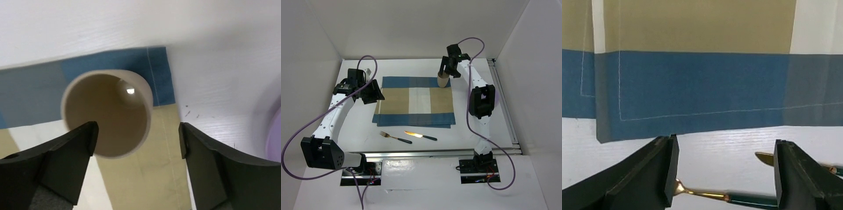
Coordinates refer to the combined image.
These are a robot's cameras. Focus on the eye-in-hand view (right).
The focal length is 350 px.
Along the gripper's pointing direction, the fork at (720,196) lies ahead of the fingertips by 8.3 centimeters.
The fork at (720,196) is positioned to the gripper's left.
